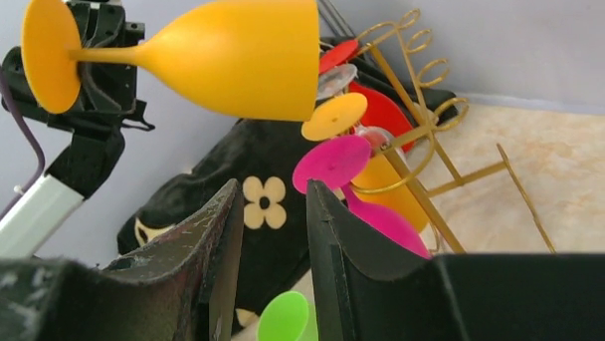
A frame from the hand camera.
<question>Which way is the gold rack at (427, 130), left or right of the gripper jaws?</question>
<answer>Right</answer>
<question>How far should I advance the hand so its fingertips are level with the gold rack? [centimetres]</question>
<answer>~12.0 cm</answer>
